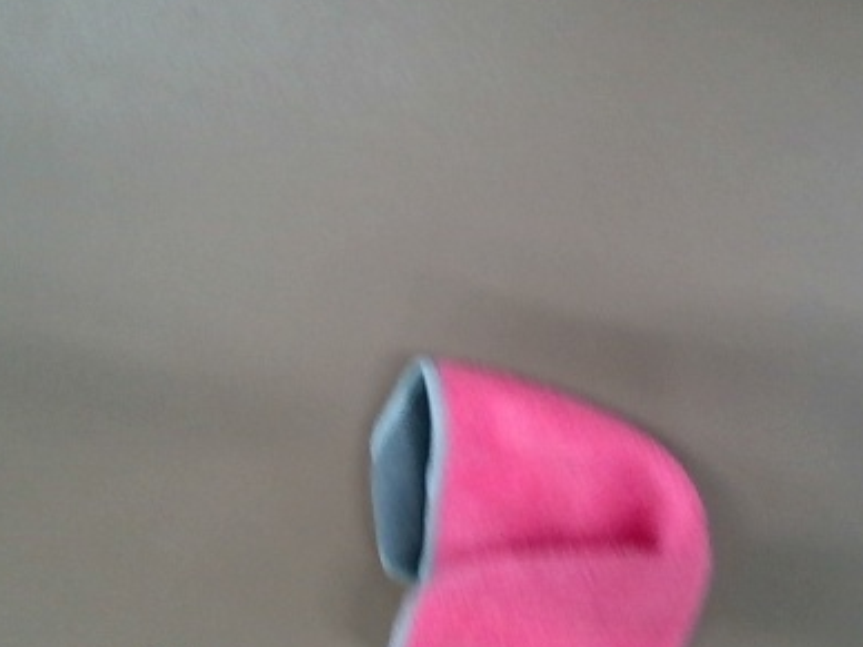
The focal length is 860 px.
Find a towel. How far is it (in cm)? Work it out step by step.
Position in the image: (541, 530)
Opposite edges: (372, 497), (693, 629)
Size in pixels = √((693 - 372)² + (629 - 497)²) = 347 px
Actual size ≈ 14.1 cm
Depth = focal length × actual size / size in pixels = 860 × 14.1 / 347 = 34.9 cm
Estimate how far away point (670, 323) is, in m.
0.343
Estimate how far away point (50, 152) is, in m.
0.328
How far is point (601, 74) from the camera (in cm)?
32.4
